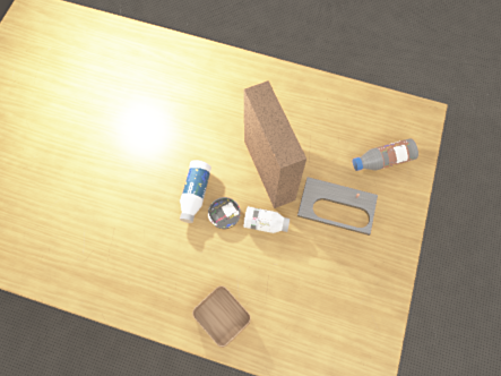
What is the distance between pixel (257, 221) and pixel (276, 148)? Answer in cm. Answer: 22
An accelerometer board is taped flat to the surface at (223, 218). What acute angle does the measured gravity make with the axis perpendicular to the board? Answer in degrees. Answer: 0
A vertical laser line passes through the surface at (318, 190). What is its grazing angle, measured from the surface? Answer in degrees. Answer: 90
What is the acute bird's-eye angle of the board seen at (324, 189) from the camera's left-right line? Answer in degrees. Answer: 15
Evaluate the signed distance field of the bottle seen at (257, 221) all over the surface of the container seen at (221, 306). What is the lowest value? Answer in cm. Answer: 14
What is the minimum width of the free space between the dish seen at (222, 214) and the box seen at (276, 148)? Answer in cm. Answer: 7
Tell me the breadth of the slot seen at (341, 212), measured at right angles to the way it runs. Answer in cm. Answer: 5
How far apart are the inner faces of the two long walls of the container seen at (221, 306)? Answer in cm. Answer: 8
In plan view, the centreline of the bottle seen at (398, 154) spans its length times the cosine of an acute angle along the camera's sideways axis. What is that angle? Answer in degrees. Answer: 16
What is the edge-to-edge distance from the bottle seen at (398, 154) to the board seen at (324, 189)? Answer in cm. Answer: 4
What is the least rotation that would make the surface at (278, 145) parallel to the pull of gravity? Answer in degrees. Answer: 89
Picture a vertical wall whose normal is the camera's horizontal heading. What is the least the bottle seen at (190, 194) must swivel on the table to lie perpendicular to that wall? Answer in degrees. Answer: 11
